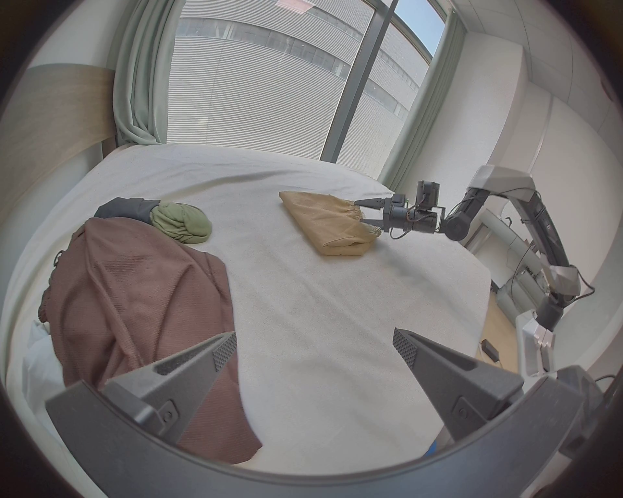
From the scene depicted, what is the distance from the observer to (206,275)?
0.222 meters

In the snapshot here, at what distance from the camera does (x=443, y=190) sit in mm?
1522

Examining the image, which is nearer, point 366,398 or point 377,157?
point 366,398

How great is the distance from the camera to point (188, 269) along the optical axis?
0.201 m

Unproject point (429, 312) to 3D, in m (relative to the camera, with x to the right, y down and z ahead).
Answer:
(0.278, 0.149, 0.330)

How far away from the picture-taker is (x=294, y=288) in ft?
0.929

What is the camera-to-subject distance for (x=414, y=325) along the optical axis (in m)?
0.291

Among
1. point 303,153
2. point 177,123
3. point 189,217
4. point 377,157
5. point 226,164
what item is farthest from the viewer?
point 377,157

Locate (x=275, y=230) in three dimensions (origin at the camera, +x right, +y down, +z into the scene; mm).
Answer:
(-82, -43, 383)

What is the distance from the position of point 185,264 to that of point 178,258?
0.019 meters

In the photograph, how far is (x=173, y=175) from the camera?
43.5 centimetres

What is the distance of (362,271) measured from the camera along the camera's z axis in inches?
14.71

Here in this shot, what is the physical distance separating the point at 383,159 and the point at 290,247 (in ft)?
6.035

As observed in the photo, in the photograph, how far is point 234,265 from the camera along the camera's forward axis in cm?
27.7

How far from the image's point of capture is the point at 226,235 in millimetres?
324

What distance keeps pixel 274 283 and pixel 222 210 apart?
0.241 m

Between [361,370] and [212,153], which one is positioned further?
[212,153]

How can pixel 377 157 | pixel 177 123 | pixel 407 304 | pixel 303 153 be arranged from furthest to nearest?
pixel 377 157, pixel 303 153, pixel 177 123, pixel 407 304

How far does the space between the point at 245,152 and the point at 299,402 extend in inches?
43.88

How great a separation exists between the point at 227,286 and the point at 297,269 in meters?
0.130

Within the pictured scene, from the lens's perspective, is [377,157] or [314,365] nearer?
[314,365]

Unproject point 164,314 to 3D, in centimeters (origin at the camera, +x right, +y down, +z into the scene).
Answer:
(-16.7, 7.4, 14.6)

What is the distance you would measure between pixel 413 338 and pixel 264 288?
233 millimetres
